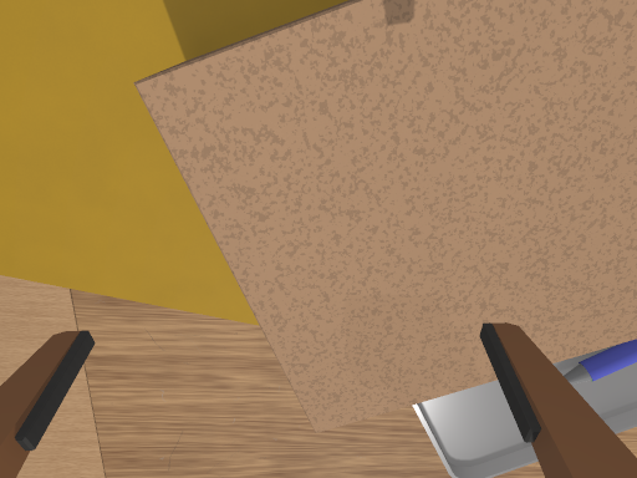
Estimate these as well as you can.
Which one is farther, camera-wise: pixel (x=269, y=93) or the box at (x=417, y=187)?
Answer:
The box at (x=417, y=187)
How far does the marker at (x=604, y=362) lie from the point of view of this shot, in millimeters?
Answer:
Around 313 mm
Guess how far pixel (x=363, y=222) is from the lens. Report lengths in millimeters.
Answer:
Around 159 mm
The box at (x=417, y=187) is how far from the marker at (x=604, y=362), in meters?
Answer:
Around 0.268 m
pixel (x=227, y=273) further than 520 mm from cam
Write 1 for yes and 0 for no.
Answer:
0
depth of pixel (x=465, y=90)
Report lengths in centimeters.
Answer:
Around 13.9 cm
